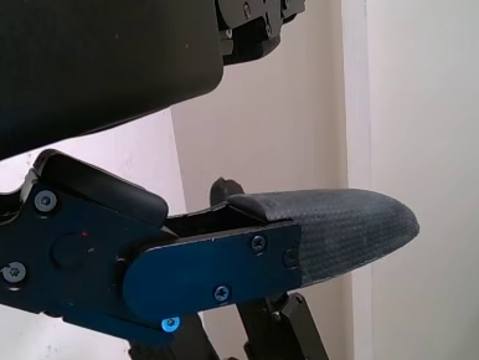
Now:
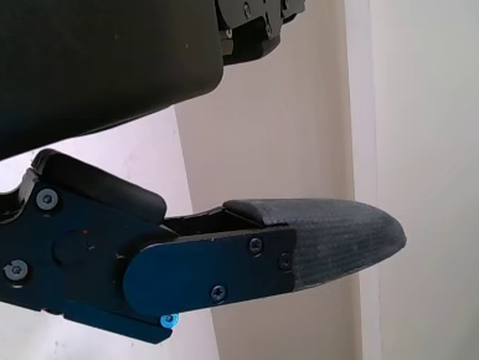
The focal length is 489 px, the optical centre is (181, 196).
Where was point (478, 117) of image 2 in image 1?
[471, 129]
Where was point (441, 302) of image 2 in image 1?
[433, 313]
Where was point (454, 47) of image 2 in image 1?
[449, 60]
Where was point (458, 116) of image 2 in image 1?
[452, 128]
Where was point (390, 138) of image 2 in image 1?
[384, 149]
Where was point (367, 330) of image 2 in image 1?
[360, 340]
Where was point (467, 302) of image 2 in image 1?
[458, 313]
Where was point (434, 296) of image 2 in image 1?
[426, 306]
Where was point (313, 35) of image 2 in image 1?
[310, 45]
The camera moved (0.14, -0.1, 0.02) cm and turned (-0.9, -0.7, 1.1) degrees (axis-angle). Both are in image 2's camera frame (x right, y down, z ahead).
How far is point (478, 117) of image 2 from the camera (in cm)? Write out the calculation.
In image 1: (471, 129)
Lens distortion: small
Without the rotation = (471, 129) rotated by (0.9, 0.7, -1.1) degrees = (478, 115)
Disparity in y = 115 − 117 = -2 px, too small to triangulate
Depth ≈ 47.2 cm
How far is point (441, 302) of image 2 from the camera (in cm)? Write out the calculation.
In image 1: (433, 313)
Lens distortion: small
Without the rotation = (433, 313) rotated by (0.9, 0.7, -1.1) degrees = (442, 301)
Disparity in x = 442 − 441 = 1 px, too small to triangulate
Depth ≈ 55.3 cm
